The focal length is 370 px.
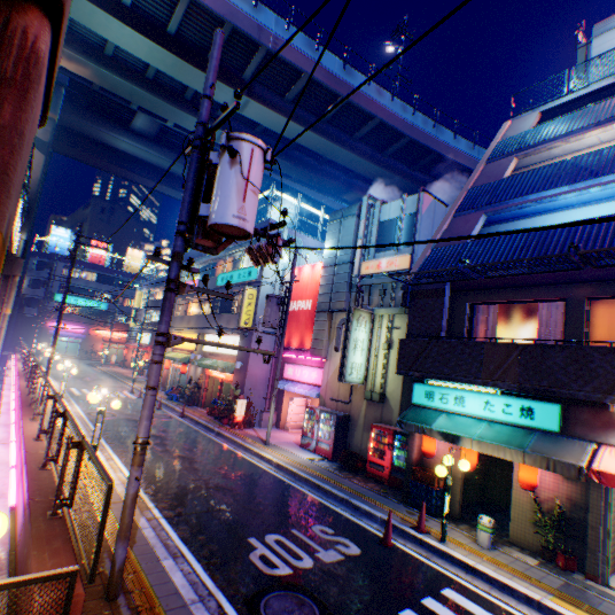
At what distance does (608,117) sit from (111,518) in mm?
19201

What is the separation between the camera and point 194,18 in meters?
23.9

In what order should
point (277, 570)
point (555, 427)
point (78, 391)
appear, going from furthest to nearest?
point (78, 391) → point (555, 427) → point (277, 570)

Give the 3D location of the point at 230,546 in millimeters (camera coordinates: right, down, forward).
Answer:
(-1745, 5386, 8013)

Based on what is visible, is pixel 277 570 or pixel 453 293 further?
pixel 453 293

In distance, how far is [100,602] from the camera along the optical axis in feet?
17.6

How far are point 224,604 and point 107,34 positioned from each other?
3091cm

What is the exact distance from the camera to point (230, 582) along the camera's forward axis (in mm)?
6736

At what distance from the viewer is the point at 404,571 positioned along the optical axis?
26.6ft

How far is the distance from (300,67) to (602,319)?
25.3 m

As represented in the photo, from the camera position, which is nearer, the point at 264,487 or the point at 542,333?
the point at 542,333

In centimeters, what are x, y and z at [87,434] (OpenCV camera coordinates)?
(-897, 519, 1454)

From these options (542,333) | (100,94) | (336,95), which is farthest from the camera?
(100,94)

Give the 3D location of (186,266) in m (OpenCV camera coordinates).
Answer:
(-2.21, -0.73, 6.65)

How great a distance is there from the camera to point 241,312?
2197 cm

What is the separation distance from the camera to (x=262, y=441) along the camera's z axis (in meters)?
18.1

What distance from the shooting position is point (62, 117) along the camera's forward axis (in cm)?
3560

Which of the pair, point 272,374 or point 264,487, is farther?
point 272,374

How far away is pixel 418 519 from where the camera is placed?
10105 millimetres

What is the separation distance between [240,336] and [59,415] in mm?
15360

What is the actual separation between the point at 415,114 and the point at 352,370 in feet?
87.1

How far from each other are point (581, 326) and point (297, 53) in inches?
1021

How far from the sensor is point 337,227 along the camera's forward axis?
20.1 m
